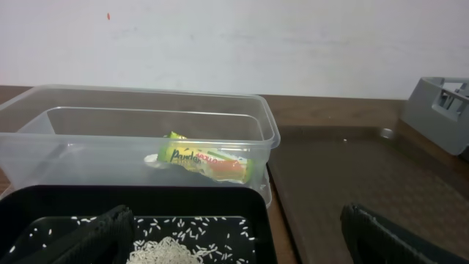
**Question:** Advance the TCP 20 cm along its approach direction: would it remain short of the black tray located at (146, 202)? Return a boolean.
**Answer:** False

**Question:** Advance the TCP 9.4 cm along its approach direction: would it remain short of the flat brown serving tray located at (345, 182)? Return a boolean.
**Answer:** True

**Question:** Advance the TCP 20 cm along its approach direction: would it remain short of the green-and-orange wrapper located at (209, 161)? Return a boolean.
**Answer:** False

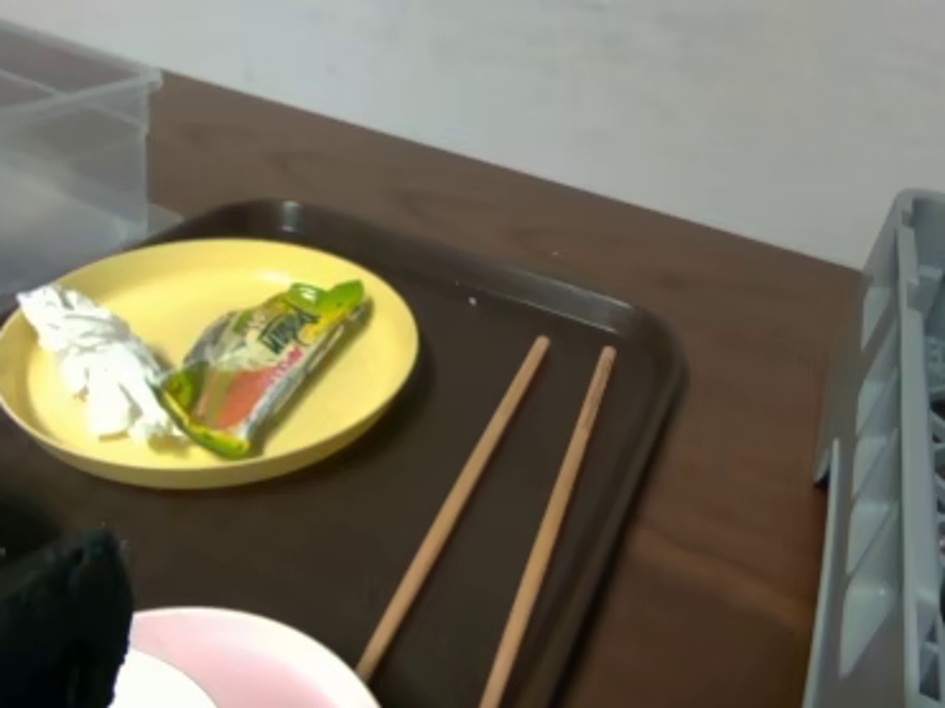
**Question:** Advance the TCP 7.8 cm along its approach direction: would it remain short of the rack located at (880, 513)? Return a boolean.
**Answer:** True

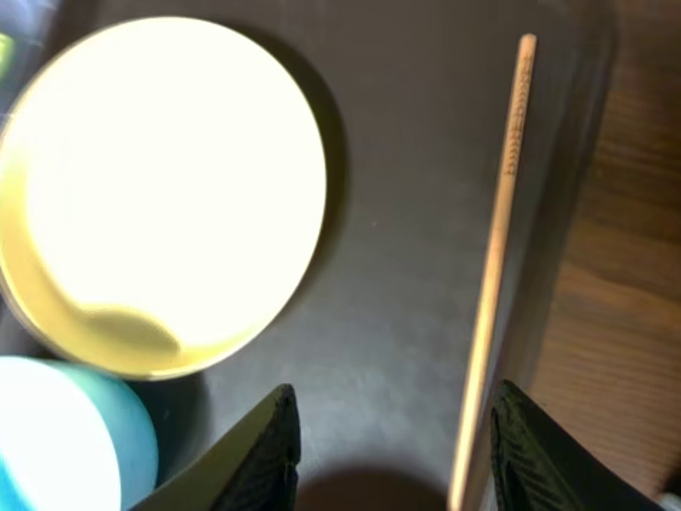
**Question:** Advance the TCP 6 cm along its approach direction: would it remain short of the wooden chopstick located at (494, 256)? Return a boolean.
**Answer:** True

